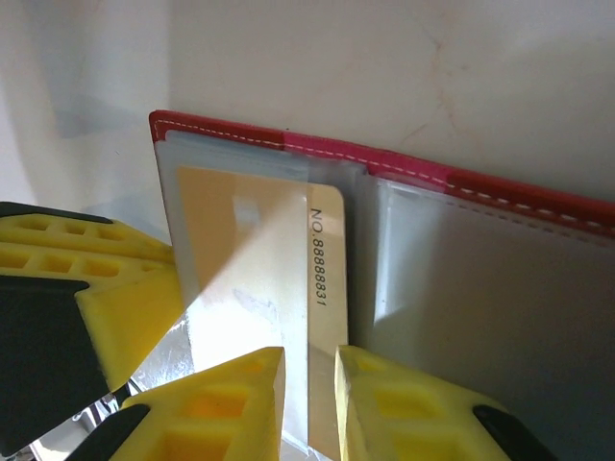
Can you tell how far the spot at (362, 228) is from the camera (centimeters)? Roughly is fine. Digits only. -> 8
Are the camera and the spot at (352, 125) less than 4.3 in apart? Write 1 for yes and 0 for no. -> 1
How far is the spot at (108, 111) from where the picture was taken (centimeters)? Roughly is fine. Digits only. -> 16
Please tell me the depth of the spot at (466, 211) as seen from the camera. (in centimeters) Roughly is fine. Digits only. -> 7
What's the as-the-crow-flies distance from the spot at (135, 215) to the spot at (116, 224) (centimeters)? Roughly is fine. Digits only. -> 3
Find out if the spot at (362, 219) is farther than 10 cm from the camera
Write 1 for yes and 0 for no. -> 0
